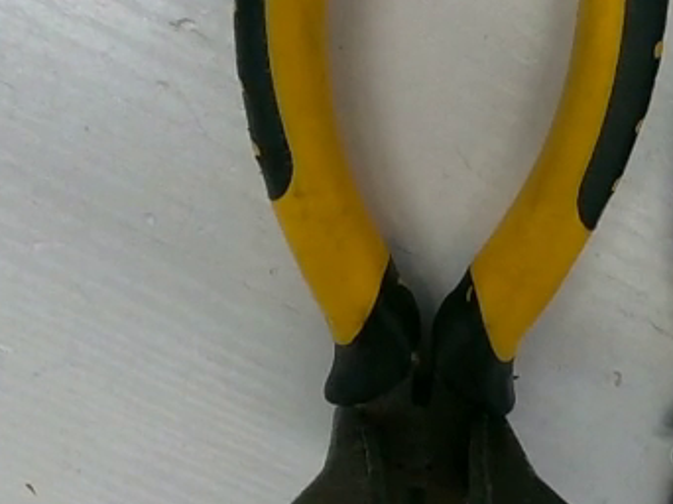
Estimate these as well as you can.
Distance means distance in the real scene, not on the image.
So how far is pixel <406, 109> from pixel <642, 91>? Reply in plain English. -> The real-world distance between pixel <406, 109> and pixel <642, 91> is approximately 0.036 meters.
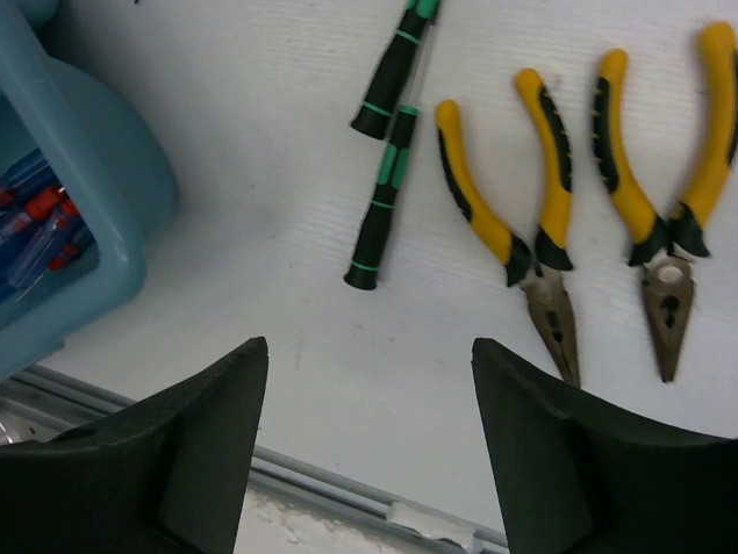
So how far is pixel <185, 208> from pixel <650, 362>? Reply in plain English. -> The real-world distance between pixel <185, 208> and pixel <650, 362> is approximately 0.281 meters.
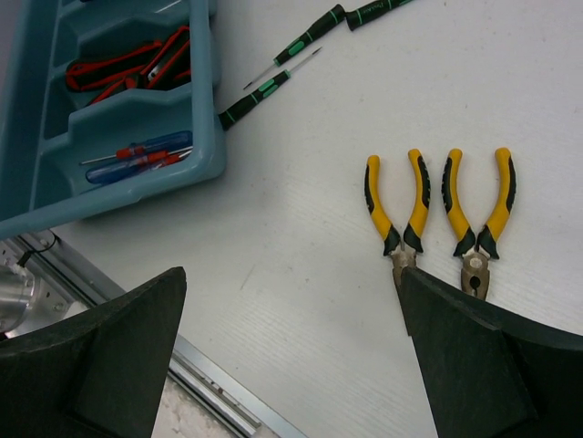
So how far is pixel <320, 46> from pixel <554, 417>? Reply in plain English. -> The real-world distance between pixel <320, 46> and pixel <554, 417> is approximately 0.430 meters.
